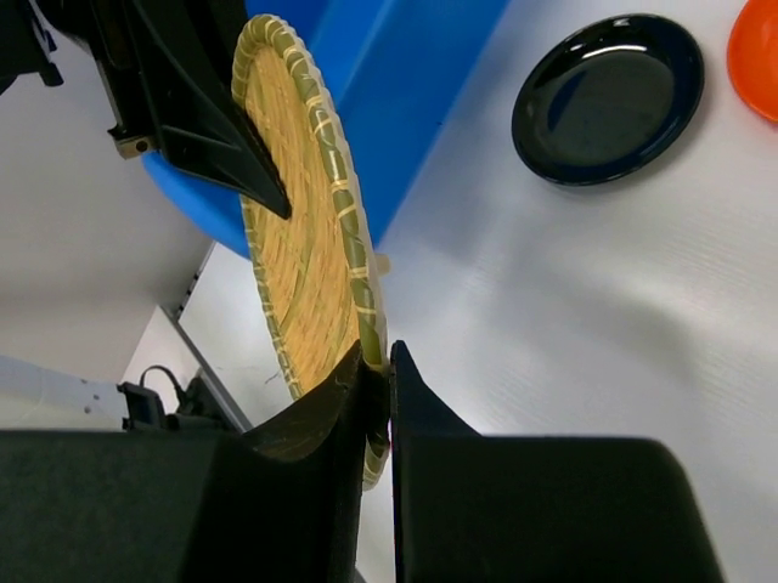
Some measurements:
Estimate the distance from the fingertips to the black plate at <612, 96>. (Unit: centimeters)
Roughly 34.8 centimetres.
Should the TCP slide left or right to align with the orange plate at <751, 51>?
Right.
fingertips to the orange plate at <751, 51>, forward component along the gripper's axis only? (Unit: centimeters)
Roughly 25.8 centimetres.
